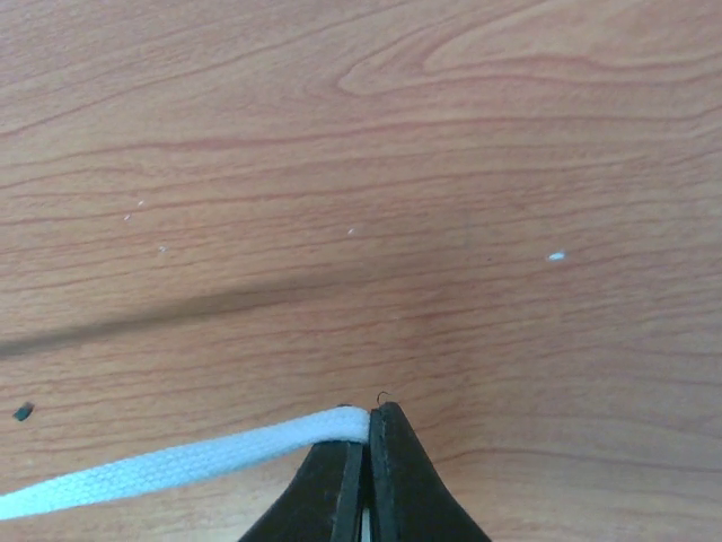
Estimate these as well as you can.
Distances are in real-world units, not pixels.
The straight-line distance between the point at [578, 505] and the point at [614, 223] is 3 inches.
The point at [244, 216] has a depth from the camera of 5 inches.
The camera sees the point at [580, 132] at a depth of 5 inches.
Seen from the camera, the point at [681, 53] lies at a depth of 5 inches.
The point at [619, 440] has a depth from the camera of 4 inches.
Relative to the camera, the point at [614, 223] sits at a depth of 5 inches.
